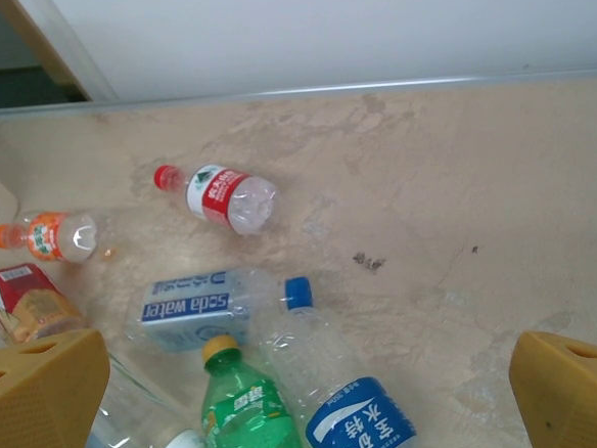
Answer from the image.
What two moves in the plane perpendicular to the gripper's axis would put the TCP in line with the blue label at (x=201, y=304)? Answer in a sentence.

It's 8.9 centimeters left and 15.3 centimeters down in the gripper's frame.

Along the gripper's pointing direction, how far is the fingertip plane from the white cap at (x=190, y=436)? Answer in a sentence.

Measured along the approach axis, the fingertips are short of the white cap at (x=190, y=436) by 11.0 centimeters.

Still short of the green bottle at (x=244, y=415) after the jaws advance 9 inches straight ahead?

no

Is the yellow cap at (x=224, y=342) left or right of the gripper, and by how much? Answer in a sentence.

Relative to the jaws, the side-to-side position of the yellow cap at (x=224, y=342) is 7.0 centimeters left.

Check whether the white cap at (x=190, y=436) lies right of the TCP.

no

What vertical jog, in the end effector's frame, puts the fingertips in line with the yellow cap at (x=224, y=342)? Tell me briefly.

The gripper should go 18.0 centimeters down.

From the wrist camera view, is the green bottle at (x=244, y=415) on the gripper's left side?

yes

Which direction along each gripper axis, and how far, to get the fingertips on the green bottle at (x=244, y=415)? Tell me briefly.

Go 4.3 centimeters left, 18.0 centimeters down and 11.0 centimeters forward.

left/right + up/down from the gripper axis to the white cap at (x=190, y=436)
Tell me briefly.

You'd move 8.4 centimeters left and 20.3 centimeters down.

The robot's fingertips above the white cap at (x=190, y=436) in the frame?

Yes.

